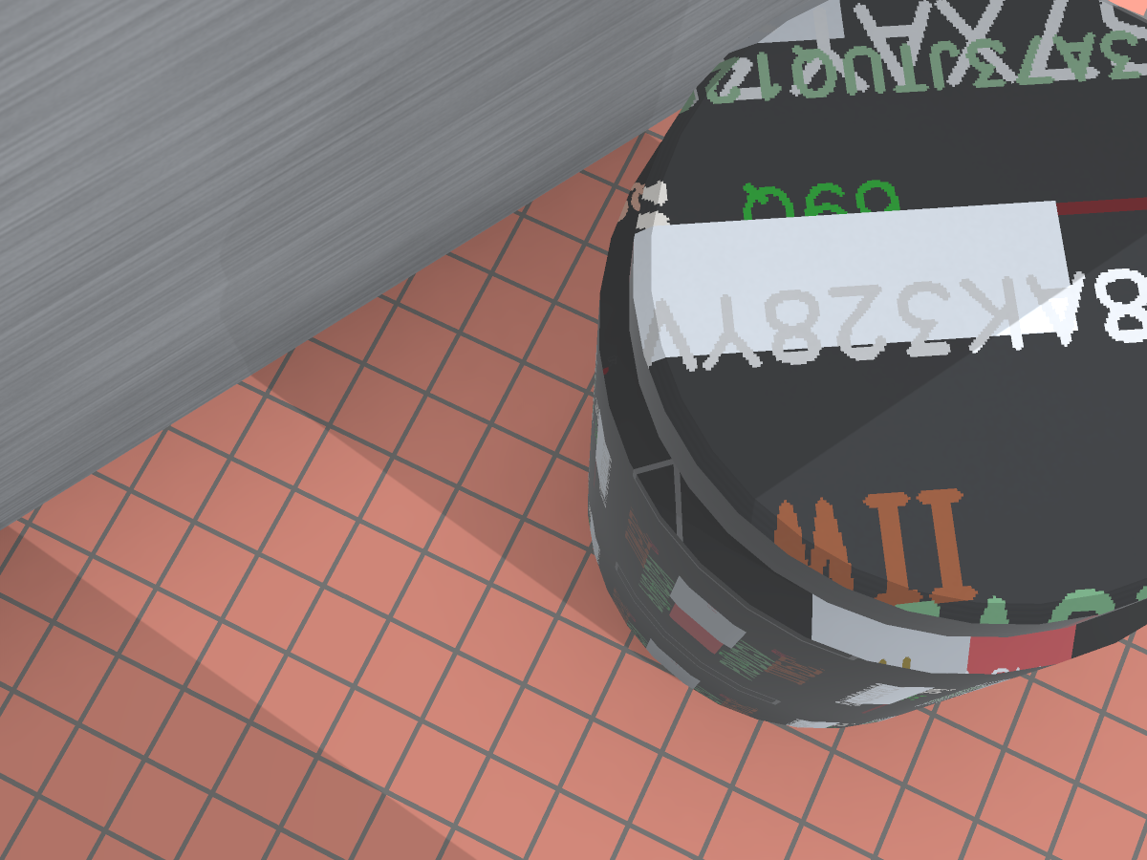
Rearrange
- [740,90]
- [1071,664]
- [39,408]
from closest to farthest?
1. [740,90]
2. [39,408]
3. [1071,664]

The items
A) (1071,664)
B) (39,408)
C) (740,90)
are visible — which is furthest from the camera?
(1071,664)

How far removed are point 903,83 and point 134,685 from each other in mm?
189

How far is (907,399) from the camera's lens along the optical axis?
6.32 inches

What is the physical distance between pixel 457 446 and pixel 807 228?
0.138m

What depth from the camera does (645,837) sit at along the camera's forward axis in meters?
0.270

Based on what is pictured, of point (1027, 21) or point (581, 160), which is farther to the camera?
point (581, 160)

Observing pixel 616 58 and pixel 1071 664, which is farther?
pixel 1071 664

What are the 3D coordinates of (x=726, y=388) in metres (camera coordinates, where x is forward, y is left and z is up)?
(0.161, -0.017, 0.005)

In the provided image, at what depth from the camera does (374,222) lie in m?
0.257

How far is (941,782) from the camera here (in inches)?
10.77

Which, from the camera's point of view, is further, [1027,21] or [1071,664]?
[1071,664]

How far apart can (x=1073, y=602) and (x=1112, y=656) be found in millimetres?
138

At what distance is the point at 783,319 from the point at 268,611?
0.506 feet

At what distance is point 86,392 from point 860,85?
0.145 meters

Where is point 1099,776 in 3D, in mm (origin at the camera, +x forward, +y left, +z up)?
(274, -102, -67)

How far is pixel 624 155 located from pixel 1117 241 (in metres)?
0.157

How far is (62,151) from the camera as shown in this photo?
0.172 metres

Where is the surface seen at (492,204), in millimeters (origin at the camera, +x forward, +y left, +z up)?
(289, 16, 46)

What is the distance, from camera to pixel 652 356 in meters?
0.163

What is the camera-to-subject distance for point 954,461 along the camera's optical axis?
6.24 inches

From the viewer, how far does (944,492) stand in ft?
0.517

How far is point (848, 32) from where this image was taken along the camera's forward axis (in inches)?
6.81
